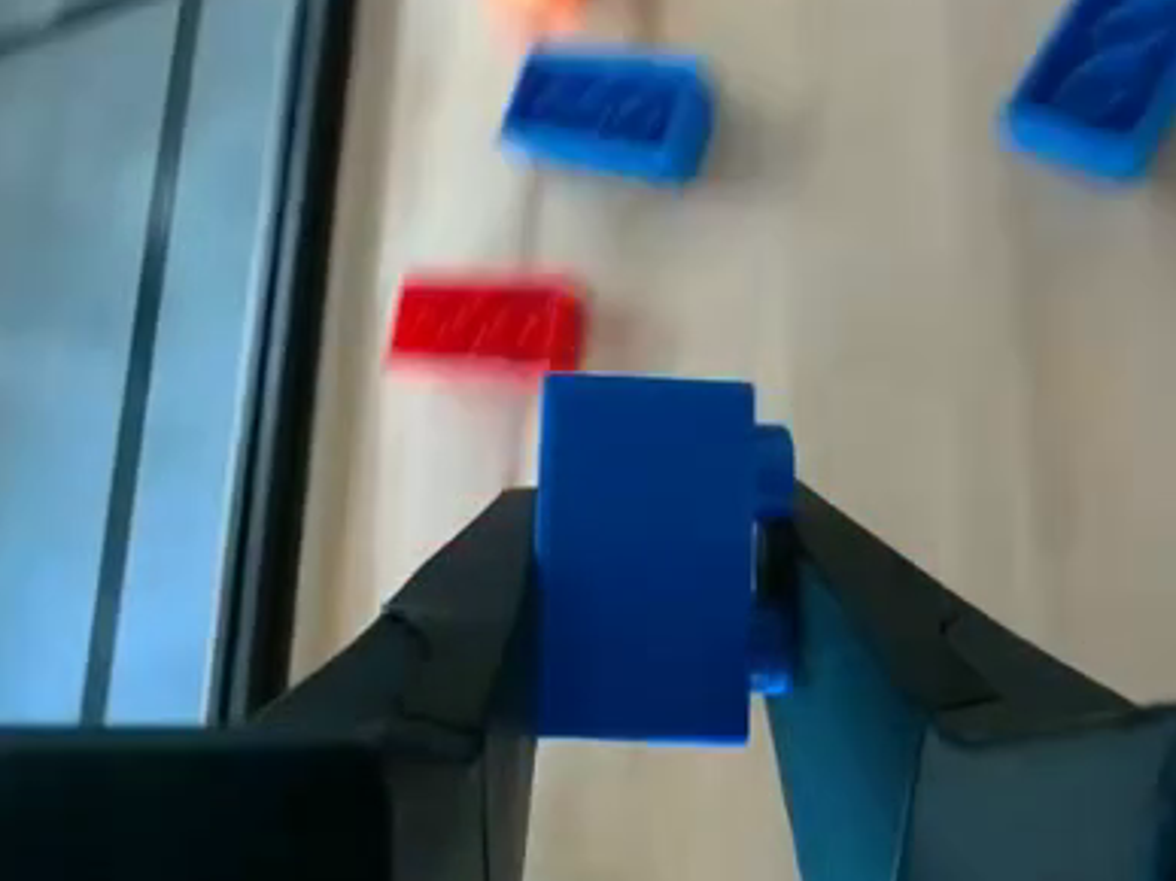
[request] Suppose the blue block seen at (1134, 44) is dragged straight away from the red block seen at (499, 326). Which way does it move in the camera's view, right or left?
[reply] right
[request] In a photo editor, should I drag the blue block seen at (1134, 44) right or left to bring it horizontally closer to the red block seen at (499, 326)?
[reply] left
